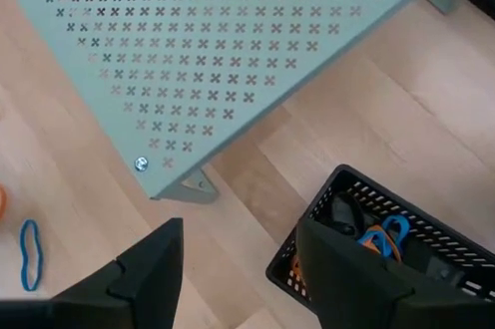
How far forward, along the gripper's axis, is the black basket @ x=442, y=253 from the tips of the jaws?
14.1 cm more.
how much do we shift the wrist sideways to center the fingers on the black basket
Should be 18.6 cm right.
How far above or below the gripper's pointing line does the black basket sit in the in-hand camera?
Just 10.3 cm down.
